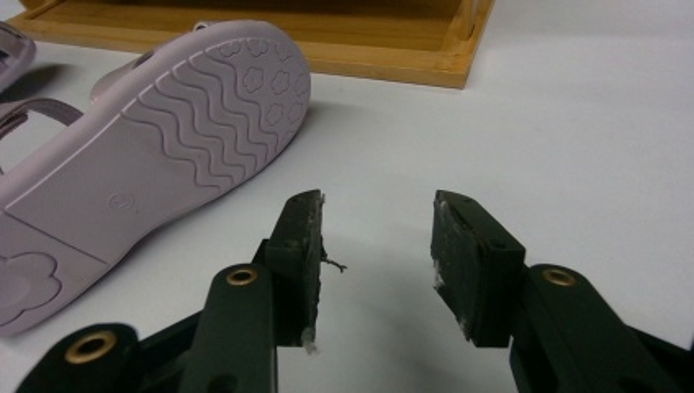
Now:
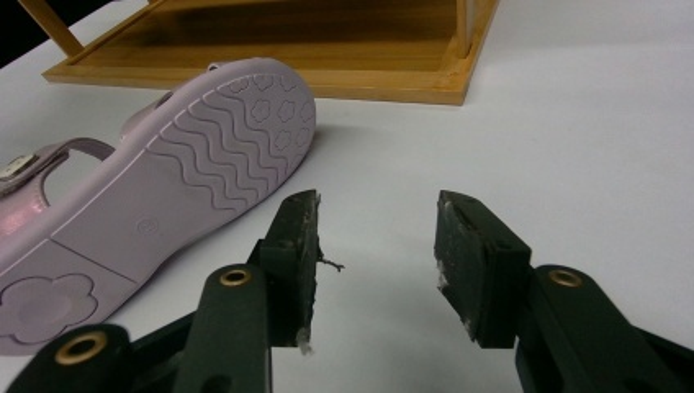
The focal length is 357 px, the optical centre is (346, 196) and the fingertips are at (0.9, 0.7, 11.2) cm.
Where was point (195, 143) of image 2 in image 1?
[179, 110]
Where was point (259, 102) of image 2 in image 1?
[252, 69]
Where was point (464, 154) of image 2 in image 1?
[465, 141]
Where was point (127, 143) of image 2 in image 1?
[100, 106]
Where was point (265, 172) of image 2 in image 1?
[255, 148]
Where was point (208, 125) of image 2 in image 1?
[194, 91]
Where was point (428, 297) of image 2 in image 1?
[425, 289]
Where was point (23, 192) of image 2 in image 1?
out of view
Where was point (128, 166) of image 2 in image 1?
[101, 132]
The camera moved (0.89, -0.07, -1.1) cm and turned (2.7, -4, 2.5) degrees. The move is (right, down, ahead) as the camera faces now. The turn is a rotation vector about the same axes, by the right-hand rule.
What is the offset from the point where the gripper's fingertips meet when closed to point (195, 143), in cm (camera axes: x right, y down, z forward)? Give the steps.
Match in image 1: (179, 110)
Lens distortion: small, but the shift is too small to rely on once the turn is undone
Depth by eye ≈ 15.1 cm
Right of the camera = (x - centre x) * depth / focal length = (195 - 346) * 15.1 / 357 = -6.4 cm
Down from the camera = (y - centre y) * depth / focal length = (143 - 196) * 15.1 / 357 = -2.2 cm
From the fingertips = (right, down, depth) - fingertips = (-6.4, -2.2, 15.1) - (0.9, 0.7, 11.2) = (-7.3, -2.9, 3.9) cm
Between the fingers? no
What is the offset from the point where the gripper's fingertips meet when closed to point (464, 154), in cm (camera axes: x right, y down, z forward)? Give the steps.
Match in image 1: (465, 141)
Lens distortion: small
With the camera's turn undone = (465, 141) rotated by (-2.7, 4, -2.5) degrees = (490, 151)
Parallax in x = 490 - 464 = 26 px
Pixels from centre = 490 - 346 = 144 px
Depth = (focal length * move right - pixels from centre * move ahead) / parallax = (357 * 0.89 - 144 * (-1.1)) / 26 = (317.73 - (-158.4)) / 26 = 476.13 / 26 = 18.3 cm
Right of the camera = (x - centre x) * depth / focal length = (464 - 346) * 18.3 / 357 = 6.0 cm
Down from the camera = (y - centre y) * depth / focal length = (154 - 196) * 18.3 / 357 = -2.2 cm
From the fingertips = (right, down, depth) - fingertips = (6.0, -2.2, 18.3) - (0.9, 0.7, 11.2) = (5.1, -2.9, 7.1) cm
Between the fingers? no
